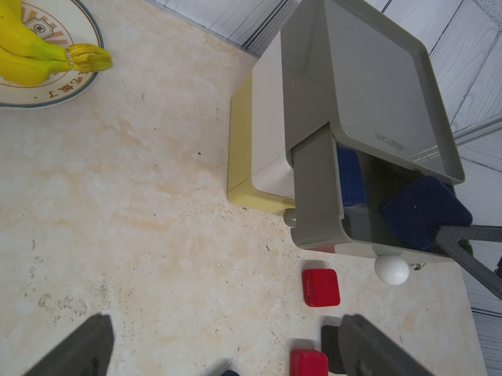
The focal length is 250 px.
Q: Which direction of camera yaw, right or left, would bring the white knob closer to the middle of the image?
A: Right.
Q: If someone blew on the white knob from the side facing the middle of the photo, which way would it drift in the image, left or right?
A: Right.
